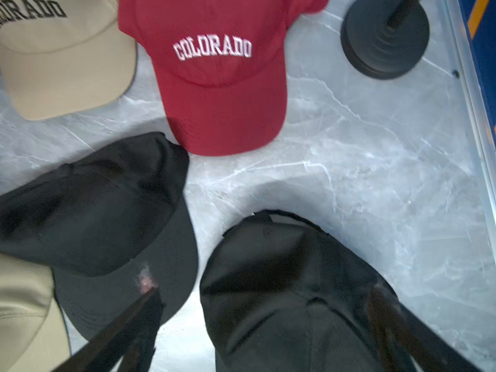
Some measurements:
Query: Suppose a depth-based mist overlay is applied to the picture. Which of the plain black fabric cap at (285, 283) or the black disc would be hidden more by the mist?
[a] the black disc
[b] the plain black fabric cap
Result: [a]
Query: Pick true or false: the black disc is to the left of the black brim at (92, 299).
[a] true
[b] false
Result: [b]
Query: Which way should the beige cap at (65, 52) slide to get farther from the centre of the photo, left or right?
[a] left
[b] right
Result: [a]
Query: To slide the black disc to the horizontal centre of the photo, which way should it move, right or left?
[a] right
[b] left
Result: [b]
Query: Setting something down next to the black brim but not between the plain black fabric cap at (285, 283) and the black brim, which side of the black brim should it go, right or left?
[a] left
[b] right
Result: [a]
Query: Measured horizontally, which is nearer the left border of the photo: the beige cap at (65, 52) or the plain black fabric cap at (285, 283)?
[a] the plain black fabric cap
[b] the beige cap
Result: [b]
